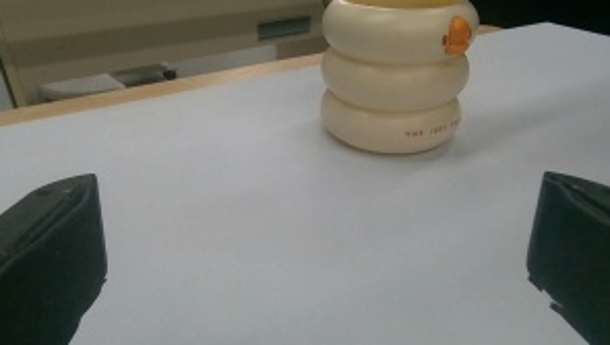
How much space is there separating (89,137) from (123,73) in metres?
1.160

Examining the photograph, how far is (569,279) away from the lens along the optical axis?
0.084 m

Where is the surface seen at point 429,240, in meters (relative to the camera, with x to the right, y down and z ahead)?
(0.064, 0.036, 0.241)

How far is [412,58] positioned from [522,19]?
39.11 inches

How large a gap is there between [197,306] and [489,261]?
0.465ft

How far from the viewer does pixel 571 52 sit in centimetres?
52.2

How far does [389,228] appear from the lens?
9.76 inches

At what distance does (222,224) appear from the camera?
247mm

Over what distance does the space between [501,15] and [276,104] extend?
993mm

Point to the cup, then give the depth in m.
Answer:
[398, 71], 0.286 m

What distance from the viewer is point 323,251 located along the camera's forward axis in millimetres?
231

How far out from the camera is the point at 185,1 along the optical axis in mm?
1362

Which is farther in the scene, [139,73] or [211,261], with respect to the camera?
[139,73]

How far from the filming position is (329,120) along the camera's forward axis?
32.7cm

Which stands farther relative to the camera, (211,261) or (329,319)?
(211,261)

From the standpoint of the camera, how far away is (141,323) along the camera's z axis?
187 millimetres

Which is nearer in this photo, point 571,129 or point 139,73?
point 571,129

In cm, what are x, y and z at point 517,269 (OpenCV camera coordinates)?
(10.1, 4.6, 22.4)
